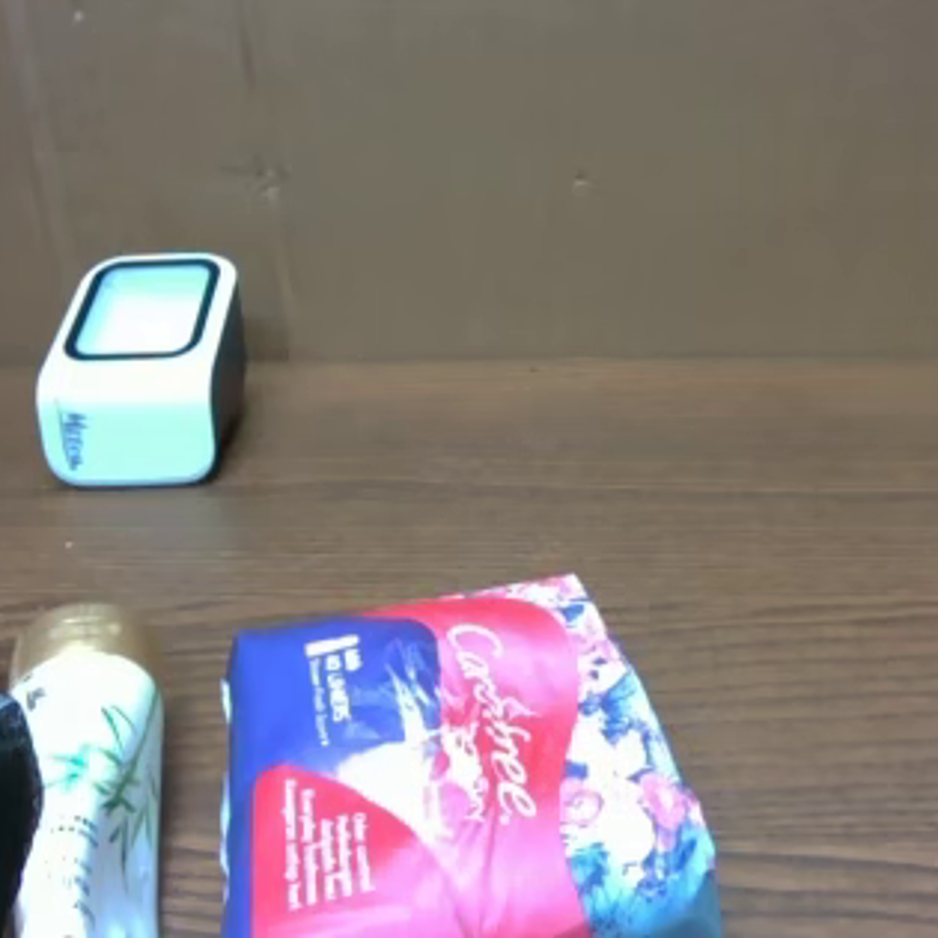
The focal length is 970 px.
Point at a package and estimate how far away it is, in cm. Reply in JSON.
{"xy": [463, 802], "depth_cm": 24.2}
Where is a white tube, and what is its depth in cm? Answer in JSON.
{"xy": [84, 695], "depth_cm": 29.0}
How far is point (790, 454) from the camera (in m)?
0.514
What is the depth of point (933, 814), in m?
0.303
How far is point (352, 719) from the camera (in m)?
0.271
